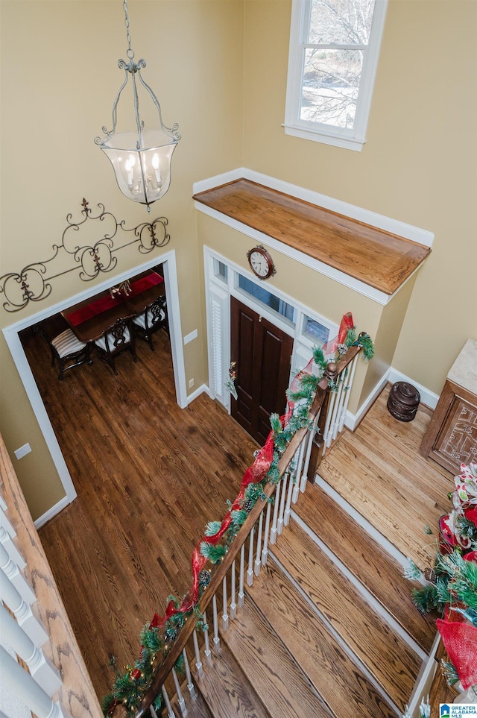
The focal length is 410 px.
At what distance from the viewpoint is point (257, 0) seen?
12.2ft

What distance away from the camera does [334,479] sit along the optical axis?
3357mm

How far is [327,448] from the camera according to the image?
357cm

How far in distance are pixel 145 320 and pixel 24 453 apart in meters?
3.11

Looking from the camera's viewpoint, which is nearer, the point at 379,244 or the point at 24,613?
the point at 24,613

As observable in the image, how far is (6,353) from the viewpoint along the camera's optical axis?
361 centimetres

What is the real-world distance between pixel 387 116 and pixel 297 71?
1045mm

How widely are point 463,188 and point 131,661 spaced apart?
4872 mm

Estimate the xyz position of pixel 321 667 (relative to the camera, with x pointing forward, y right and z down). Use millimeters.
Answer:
(2619, 528, 1960)

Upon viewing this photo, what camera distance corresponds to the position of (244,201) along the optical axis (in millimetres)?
4348

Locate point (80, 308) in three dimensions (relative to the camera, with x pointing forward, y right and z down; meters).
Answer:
(6.84, -2.61, -0.84)

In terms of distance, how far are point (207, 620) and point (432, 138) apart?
3958 mm

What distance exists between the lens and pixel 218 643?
2.74 m

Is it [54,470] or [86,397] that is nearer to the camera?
[54,470]

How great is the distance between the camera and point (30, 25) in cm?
277

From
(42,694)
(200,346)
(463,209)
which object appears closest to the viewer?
(42,694)

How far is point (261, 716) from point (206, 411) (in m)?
3.84

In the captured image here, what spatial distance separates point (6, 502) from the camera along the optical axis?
2201mm

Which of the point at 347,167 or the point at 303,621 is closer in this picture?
the point at 303,621

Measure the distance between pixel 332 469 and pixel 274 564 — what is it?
0.89m

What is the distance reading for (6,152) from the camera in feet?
9.77

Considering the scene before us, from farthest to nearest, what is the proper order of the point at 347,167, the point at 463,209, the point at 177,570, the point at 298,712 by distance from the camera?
the point at 177,570 → the point at 347,167 → the point at 463,209 → the point at 298,712

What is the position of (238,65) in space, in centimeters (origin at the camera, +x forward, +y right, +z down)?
(415, 0, -296)
